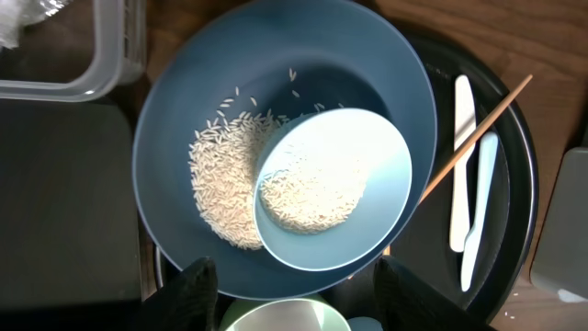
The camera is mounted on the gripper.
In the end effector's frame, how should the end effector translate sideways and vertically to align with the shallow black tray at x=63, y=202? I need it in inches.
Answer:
In gripper coordinates, pointing the fingers straight at the shallow black tray at x=63, y=202 calls for a shift of 6.6 in left and 1.8 in down.
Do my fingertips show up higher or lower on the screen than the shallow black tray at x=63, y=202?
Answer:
The fingertips are lower in the picture.
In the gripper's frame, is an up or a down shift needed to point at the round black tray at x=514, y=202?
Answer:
In the gripper's frame, the vertical direction toward the round black tray at x=514, y=202 is down.
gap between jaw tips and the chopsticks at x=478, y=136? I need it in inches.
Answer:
The separation between the fingertips and the chopsticks at x=478, y=136 measures 9.5 in.
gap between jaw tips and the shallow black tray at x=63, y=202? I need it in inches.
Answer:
The separation between the fingertips and the shallow black tray at x=63, y=202 measures 8.1 in.
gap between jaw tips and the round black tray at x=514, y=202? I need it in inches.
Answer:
The separation between the fingertips and the round black tray at x=514, y=202 measures 12.3 in.
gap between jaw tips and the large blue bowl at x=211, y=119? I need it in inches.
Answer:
The separation between the fingertips and the large blue bowl at x=211, y=119 measures 5.5 in.
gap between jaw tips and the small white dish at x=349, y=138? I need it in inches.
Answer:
The separation between the fingertips and the small white dish at x=349, y=138 measures 6.0 in.
